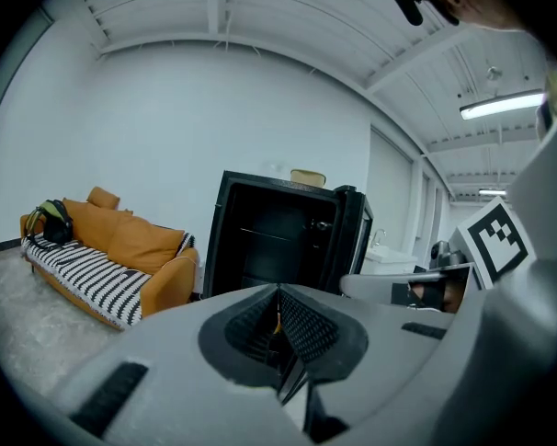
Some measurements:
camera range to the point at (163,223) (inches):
36
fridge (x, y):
(278,245)
